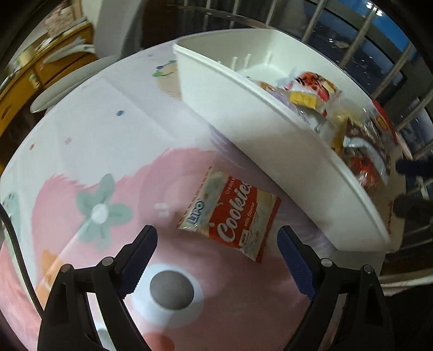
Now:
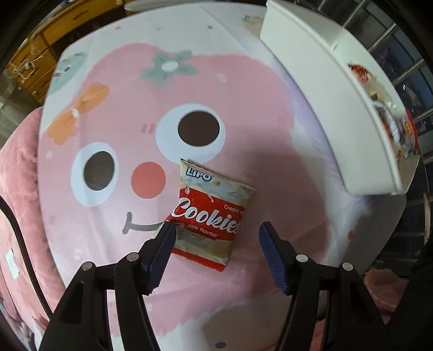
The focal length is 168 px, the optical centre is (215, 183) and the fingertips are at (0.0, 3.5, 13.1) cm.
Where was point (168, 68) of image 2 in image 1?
[100, 219]
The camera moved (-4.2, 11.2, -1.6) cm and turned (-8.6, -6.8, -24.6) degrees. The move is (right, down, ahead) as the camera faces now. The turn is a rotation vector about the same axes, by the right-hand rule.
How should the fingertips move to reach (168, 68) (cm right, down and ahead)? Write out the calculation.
Same point in image 1: (100, 219)
Lens distortion: too large to triangulate
Depth by eye ≈ 17.0 cm
Right of the camera ≈ -6.0 cm
Down from the camera ≈ -14.6 cm
From the fingertips = (right, down, depth) - fingertips = (-6.0, -14.6, 17.0) - (0.0, 3.5, 13.1) = (-6.0, -18.1, 3.9) cm
If I closed now, would that point be between the fingertips? no
